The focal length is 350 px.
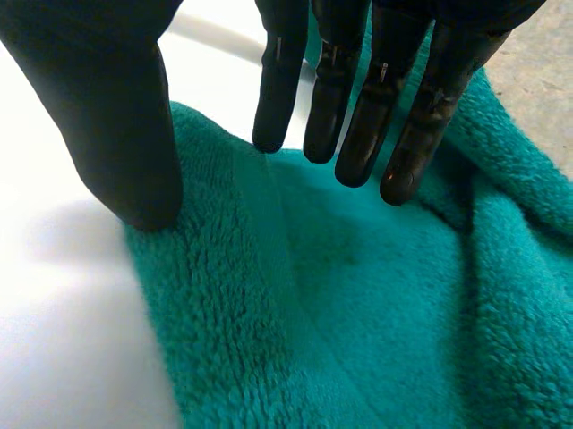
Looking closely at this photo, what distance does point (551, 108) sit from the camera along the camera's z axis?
0.51 meters

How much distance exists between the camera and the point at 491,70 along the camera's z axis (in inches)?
22.62

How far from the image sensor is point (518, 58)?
545mm

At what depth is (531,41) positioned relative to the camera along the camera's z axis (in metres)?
0.53

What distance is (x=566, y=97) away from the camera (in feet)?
1.64

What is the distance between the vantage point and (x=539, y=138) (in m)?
0.52

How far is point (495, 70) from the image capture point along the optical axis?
1.871 feet

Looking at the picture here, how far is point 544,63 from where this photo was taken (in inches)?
20.41

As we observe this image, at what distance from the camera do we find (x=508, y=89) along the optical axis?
0.55m
